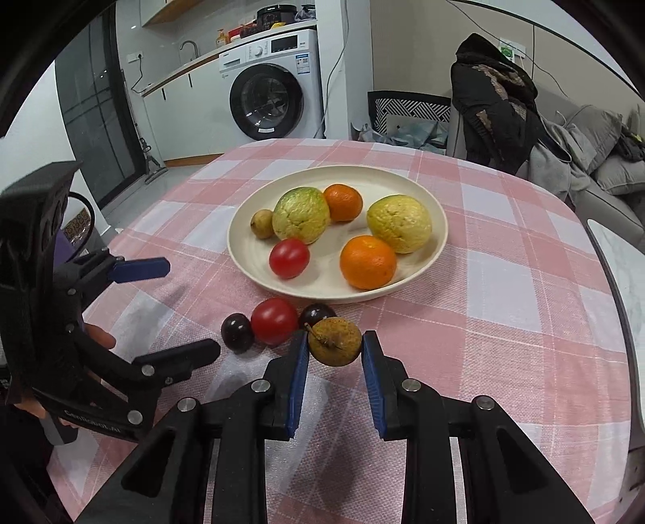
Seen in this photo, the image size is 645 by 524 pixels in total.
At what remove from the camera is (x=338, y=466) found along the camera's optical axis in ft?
0.34

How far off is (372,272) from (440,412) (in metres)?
0.11

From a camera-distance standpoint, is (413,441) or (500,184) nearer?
(413,441)

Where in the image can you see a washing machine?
[274,85]

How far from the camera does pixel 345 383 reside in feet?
0.45

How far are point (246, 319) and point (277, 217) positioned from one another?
85mm

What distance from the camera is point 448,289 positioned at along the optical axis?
0.585 feet

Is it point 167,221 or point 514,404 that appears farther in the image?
point 167,221

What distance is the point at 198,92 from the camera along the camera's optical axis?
44.46 inches

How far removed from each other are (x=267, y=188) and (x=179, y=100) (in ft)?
6.27

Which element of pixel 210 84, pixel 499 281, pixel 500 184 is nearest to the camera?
pixel 499 281

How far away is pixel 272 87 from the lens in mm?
1120

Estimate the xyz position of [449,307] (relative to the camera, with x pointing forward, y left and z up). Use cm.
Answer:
(16.7, -8.5, -2.1)

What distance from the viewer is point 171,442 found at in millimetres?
51

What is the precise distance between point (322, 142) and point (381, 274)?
366 mm

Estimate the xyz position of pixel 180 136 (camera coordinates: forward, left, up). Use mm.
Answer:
(1483, 1254, 1162)

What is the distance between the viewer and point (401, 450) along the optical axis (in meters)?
0.11

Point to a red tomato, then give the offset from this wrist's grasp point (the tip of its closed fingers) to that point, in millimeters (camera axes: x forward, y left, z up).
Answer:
[274, 321], offset (12, 36, 12)

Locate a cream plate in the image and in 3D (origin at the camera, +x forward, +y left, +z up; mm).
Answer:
(402, 181), at (246, -74, 105)

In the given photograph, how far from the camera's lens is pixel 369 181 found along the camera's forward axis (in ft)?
0.88

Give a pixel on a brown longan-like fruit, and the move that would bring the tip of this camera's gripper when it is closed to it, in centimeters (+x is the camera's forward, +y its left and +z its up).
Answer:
(335,341), offset (-2.0, 0.1, 0.9)
